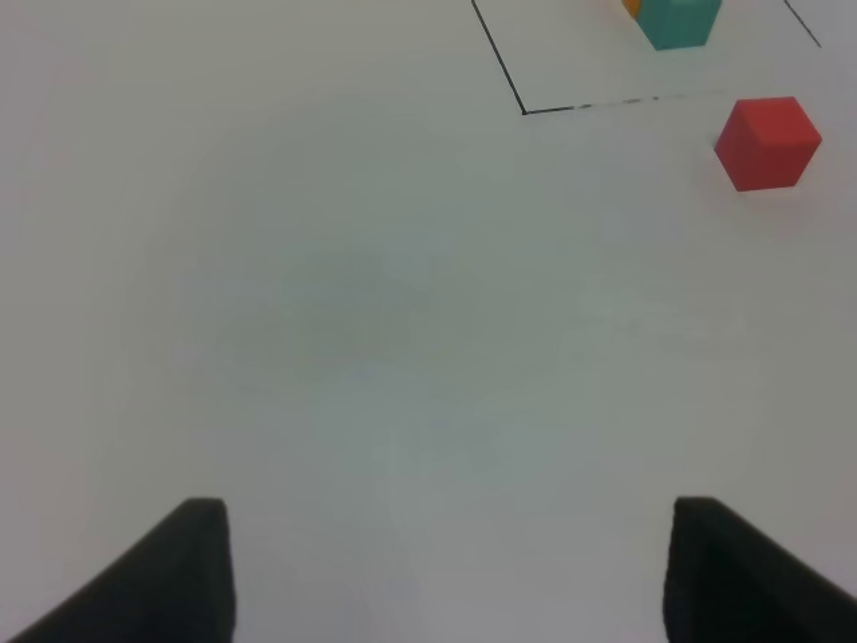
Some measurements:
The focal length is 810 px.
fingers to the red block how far around 42 centimetres
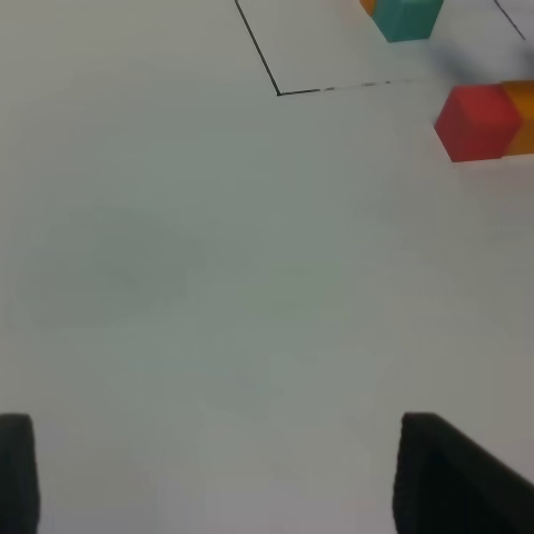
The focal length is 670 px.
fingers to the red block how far around 41 centimetres
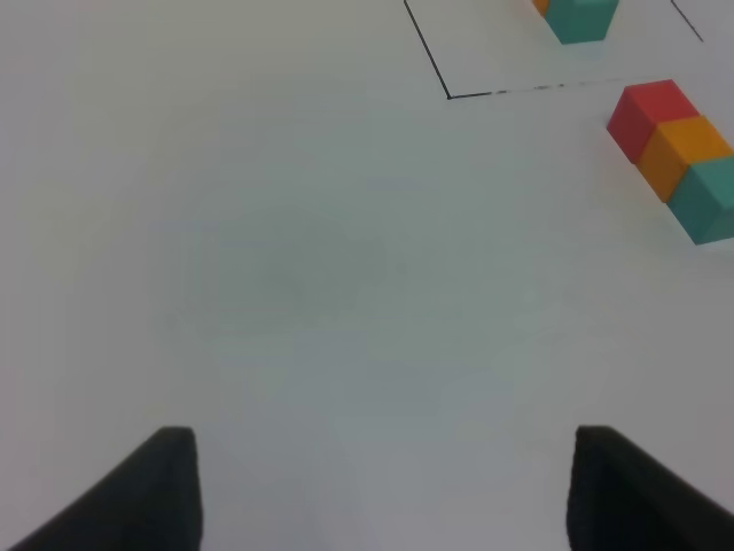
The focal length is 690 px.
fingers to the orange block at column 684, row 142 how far around 41 centimetres
